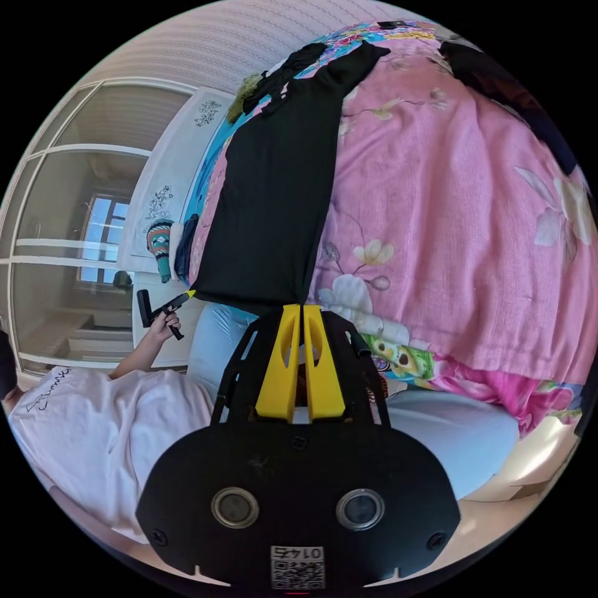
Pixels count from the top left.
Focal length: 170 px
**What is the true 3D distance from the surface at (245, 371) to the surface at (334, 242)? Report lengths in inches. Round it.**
Approx. 6 in.

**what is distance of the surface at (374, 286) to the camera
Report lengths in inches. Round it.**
Approx. 6 in.

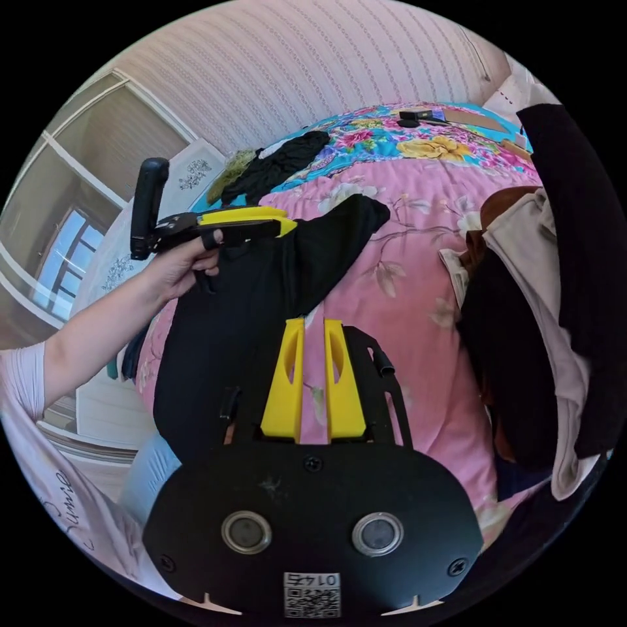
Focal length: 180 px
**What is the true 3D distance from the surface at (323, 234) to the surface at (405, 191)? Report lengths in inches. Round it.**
Approx. 7 in.

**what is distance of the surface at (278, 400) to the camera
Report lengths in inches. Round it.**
Approx. 3 in.

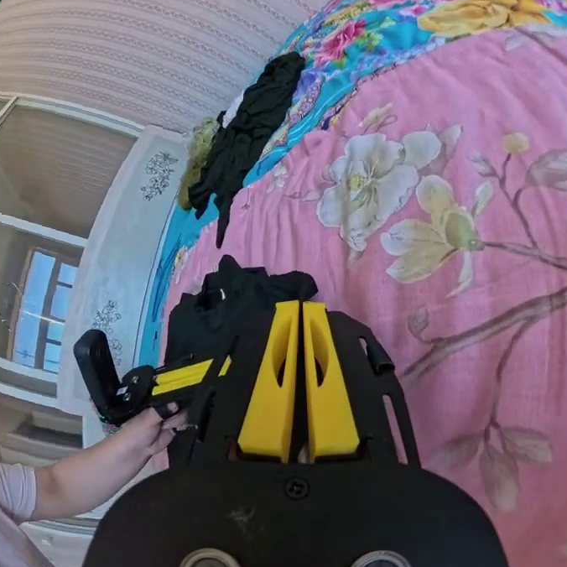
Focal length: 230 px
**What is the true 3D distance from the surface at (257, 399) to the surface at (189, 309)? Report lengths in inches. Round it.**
Approx. 16 in.

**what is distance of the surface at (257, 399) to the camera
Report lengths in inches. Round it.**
Approx. 3 in.

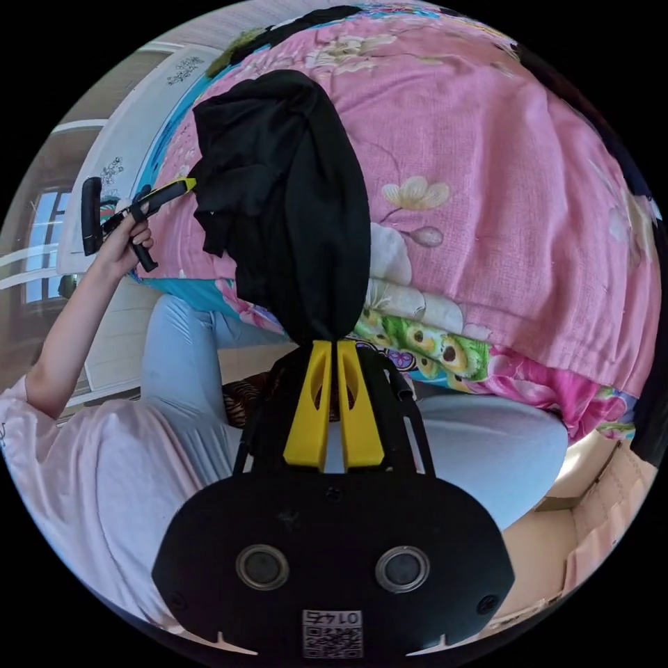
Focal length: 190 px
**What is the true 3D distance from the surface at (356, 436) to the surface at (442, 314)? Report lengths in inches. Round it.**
Approx. 4 in.

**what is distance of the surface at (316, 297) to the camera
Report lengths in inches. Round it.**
Approx. 5 in.

